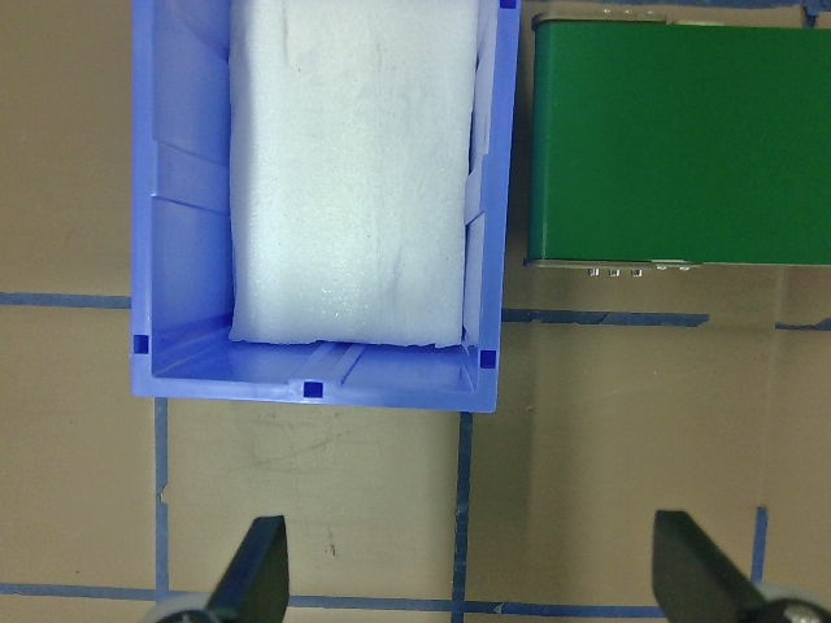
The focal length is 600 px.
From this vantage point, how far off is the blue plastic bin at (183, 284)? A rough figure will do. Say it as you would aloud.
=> three hundred sixty-eight millimetres
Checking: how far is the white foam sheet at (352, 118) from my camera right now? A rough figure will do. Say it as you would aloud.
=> four hundred nineteen millimetres
